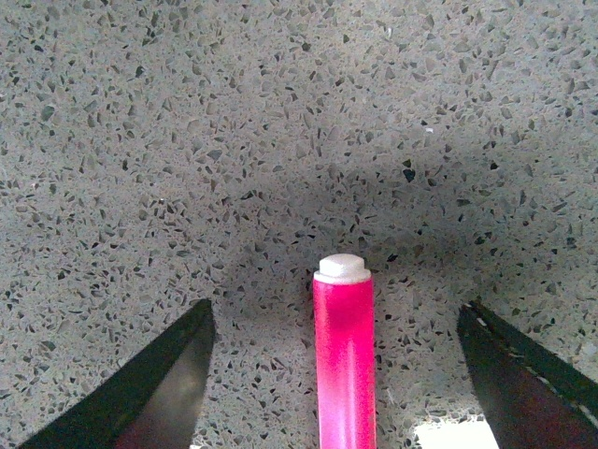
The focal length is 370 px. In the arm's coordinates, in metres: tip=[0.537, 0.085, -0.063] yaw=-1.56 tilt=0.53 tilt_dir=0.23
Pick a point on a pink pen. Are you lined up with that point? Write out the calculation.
Pink pen: at (343, 285)
Where the gripper would land: (328, 312)
Error right in the image ~ 0.004 m
Error up in the image ~ 0.009 m
Image right, in the arm's axes = (cos(yaw), sin(yaw)) = (cos(-1.56), sin(-1.56)) = (0.011, -1.000)
Image up, in the arm's axes = (-sin(yaw), cos(yaw)) = (1.000, 0.011)
Move = error right * image right + error up * image up = 0.004 * (0.011, -1.000) + 0.009 * (1.000, 0.011) = (0.009, -0.004) m
Goal = tip + move = (0.537, 0.085) + (0.009, -0.004) = (0.546, 0.081) m
Length of the move = sqrt(0.009**2 + (-0.004)**2) = 0.010 m
Lined up (within 0.02 m)? 0.010 < 0.02, so yes
